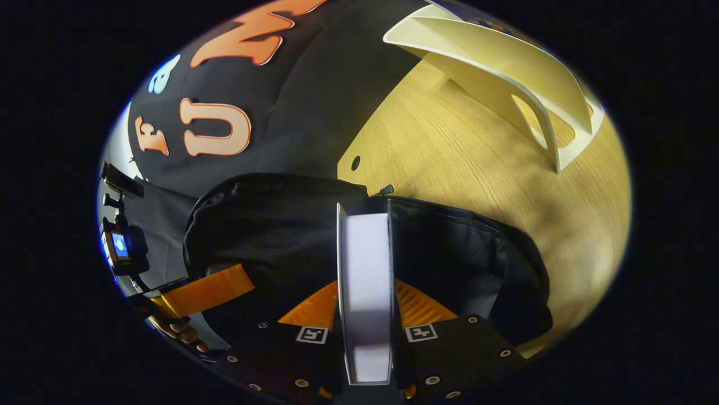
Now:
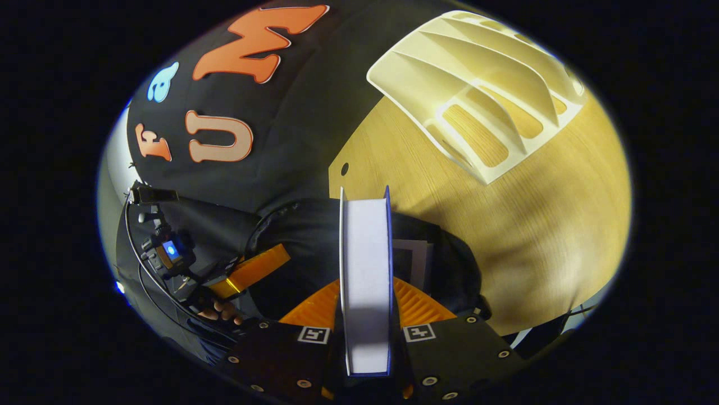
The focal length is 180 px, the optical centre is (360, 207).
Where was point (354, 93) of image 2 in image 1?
[366, 77]
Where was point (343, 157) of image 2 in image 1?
[354, 150]
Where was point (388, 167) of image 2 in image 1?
[410, 154]
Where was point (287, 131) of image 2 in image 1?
[290, 120]
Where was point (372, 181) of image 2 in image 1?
[390, 174]
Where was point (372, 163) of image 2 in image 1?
[389, 152]
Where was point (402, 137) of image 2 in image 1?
[426, 119]
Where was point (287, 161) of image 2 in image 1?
[290, 154]
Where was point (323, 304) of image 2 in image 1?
on the gripper
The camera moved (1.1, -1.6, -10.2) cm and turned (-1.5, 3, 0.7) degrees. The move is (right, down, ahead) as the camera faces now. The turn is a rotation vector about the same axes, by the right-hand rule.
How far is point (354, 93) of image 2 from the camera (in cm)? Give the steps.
Match in image 1: (366, 77)
Lens distortion: too large to triangulate
Estimated depth ~ 47.2 cm
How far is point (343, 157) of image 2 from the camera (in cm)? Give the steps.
Match in image 1: (354, 150)
Lens distortion: too large to triangulate
Estimated depth ~ 70.5 cm
